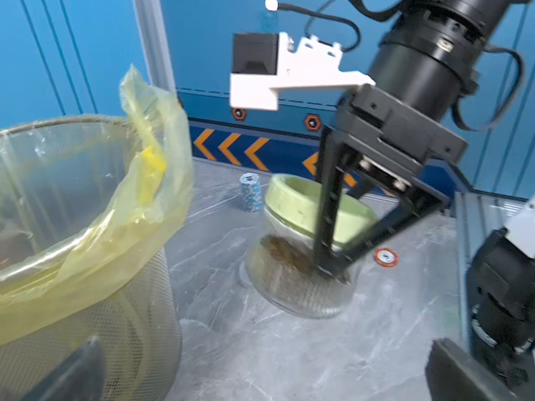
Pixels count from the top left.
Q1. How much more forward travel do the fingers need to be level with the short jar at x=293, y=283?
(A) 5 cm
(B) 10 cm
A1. (B)

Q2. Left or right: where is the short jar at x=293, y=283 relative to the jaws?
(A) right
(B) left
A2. (A)

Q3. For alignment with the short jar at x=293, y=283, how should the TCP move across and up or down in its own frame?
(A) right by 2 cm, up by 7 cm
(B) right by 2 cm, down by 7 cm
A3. (B)

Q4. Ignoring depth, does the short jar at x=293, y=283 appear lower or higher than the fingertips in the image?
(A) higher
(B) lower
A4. (A)

